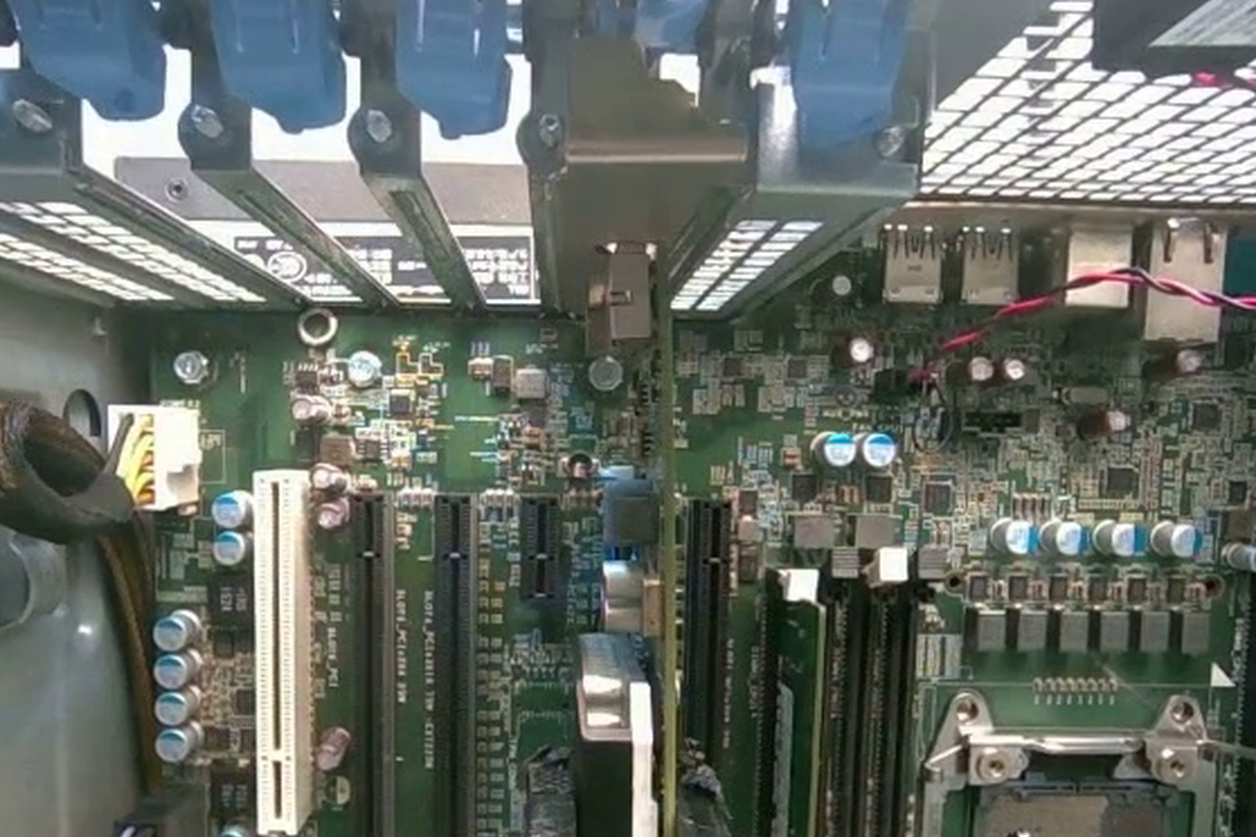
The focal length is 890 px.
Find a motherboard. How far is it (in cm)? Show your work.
Position in the image: (969, 561)
Edge pixels: (161, 559), (1244, 628)
Size in the image = √((1244 - 161)² + (628 - 559)²) = 1085 px
Physical size ≈ 27.2 cm
Depth = focal length × physical size / size in the image = 890 × 27.2 / 1085 = 22.3 cm
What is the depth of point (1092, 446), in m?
0.219
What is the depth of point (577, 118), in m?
0.104
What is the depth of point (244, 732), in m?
0.220
